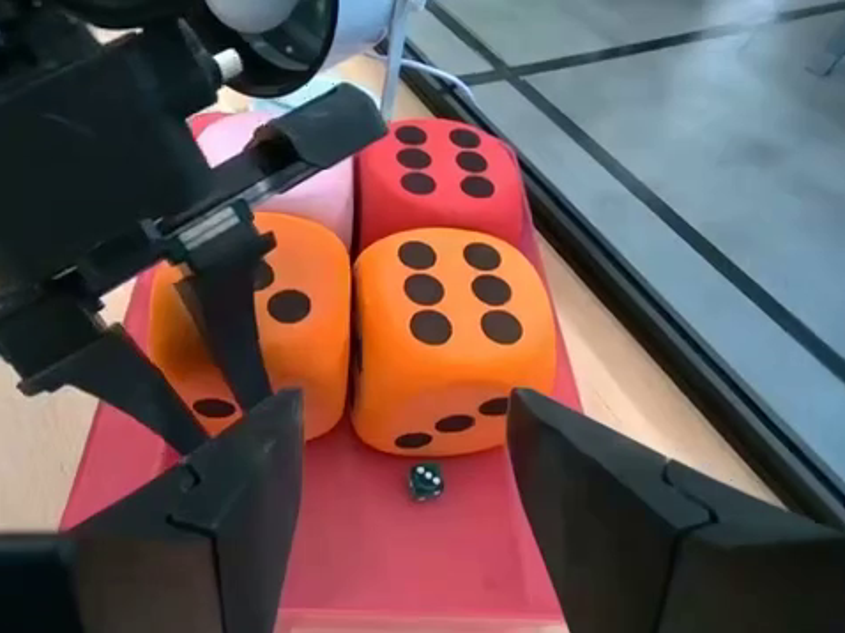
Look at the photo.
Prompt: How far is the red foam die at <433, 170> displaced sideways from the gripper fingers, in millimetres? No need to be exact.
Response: Best guess: 26 mm to the right.

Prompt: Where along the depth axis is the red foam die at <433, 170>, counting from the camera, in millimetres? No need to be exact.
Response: The red foam die at <433, 170> sits about 286 mm away.

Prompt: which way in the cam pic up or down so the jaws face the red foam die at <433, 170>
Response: Up, as the camera sees it.

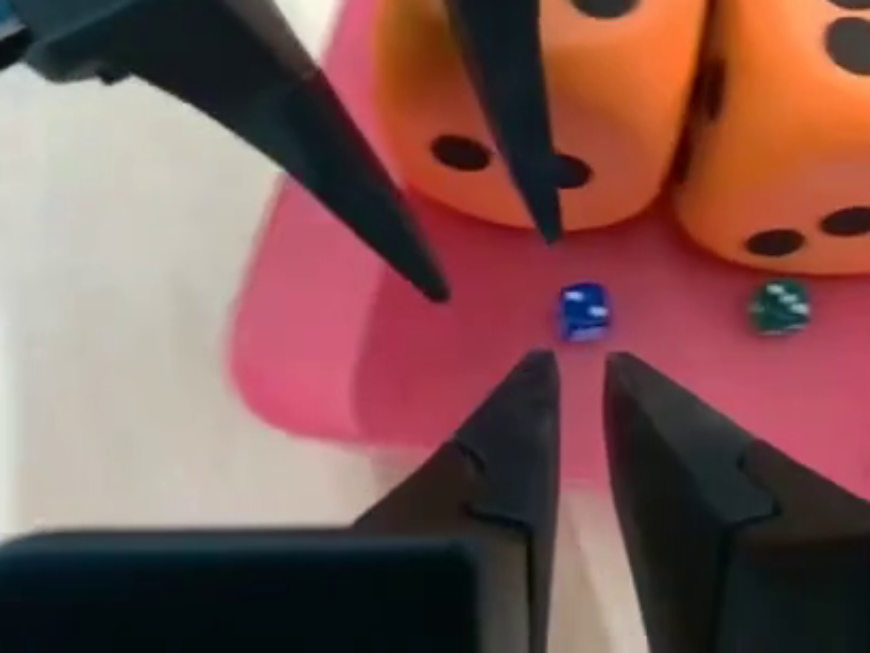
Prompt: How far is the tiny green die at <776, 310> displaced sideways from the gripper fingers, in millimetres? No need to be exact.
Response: Best guess: 63 mm to the right.

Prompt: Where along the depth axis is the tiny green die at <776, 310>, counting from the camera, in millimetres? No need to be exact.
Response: The tiny green die at <776, 310> sits about 204 mm away.

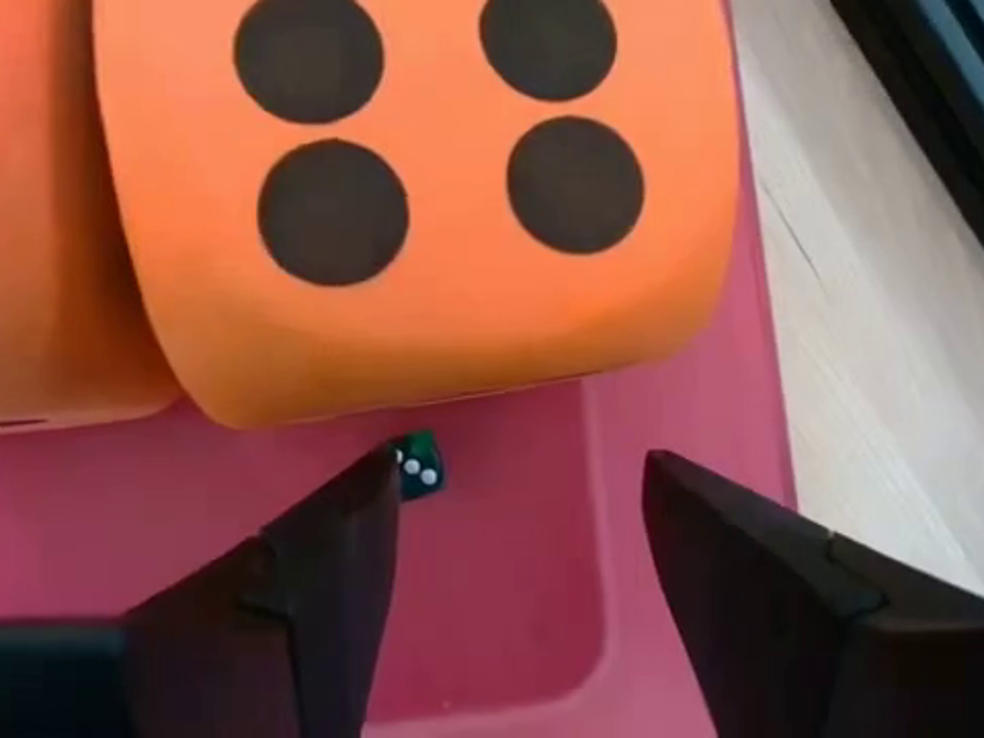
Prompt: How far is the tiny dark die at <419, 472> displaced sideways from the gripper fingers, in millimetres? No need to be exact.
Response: Best guess: 21 mm to the left.

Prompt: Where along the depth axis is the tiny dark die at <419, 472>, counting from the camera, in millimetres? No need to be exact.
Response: The tiny dark die at <419, 472> sits about 143 mm away.

